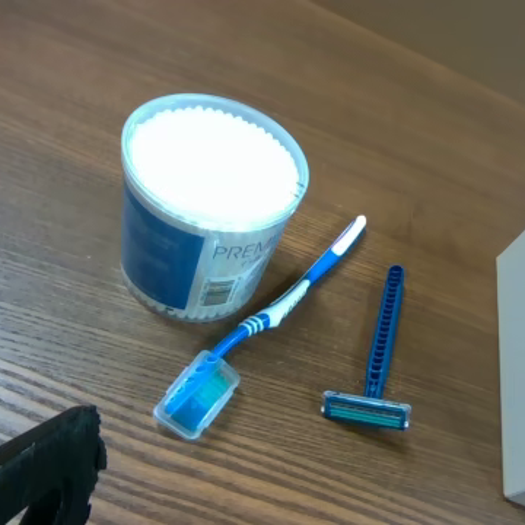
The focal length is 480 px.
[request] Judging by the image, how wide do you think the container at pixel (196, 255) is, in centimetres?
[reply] Probably around 7.2 centimetres.
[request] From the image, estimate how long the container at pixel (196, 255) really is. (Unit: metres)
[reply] close to 0.108 metres
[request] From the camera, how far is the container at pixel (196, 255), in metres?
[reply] I'd say 0.199 metres.
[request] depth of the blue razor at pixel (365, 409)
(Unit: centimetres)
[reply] The depth is 23.7 centimetres.
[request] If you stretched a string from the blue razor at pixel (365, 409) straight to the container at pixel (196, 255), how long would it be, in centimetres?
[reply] Close to 11.2 centimetres.
